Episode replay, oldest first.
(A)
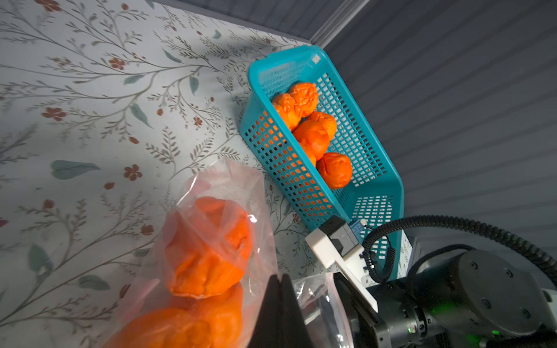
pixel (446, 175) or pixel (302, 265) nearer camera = pixel (302, 265)
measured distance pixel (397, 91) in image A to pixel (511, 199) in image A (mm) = 394
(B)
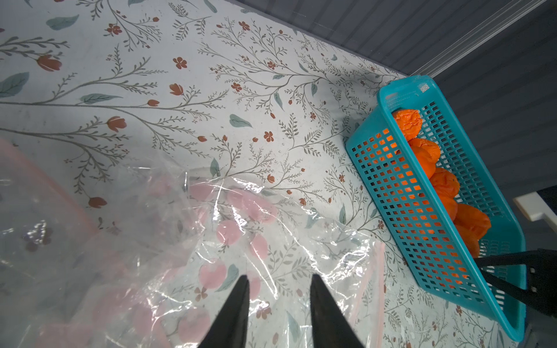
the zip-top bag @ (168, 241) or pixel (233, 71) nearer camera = zip-top bag @ (168, 241)
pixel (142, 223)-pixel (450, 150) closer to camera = pixel (142, 223)
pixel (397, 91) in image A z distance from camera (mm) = 597
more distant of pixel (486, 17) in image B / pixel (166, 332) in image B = pixel (486, 17) in image B
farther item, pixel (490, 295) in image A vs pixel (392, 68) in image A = pixel (392, 68) in image A
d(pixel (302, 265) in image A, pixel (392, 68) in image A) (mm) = 595
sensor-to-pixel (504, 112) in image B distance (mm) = 536
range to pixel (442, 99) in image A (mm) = 536
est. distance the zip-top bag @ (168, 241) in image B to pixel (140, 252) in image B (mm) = 23
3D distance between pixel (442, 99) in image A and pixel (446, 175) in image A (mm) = 204
